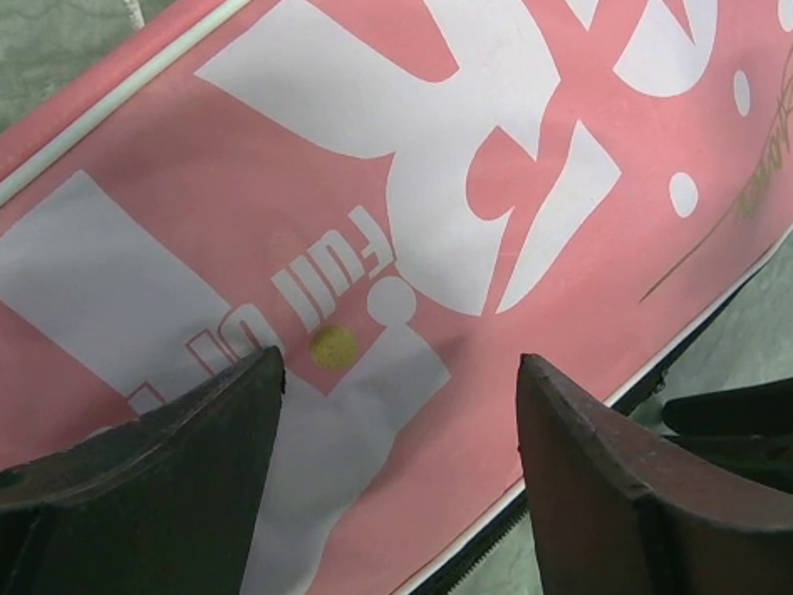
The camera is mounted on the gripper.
Q1. Tell me the sideways offset of the pink cover at (523, 116) relative to the end effector. Answer in a sentence.
A1. The arm's lateral step to align the jaws with the pink cover at (523, 116) is 3.4 cm right.

Q2. Looking down the gripper's axis, how far ahead of the tips is the pink cover at (523, 116)? Answer in a sentence.
A2. The gripper's remaining advance to be level with the pink cover at (523, 116) is 7.1 cm.

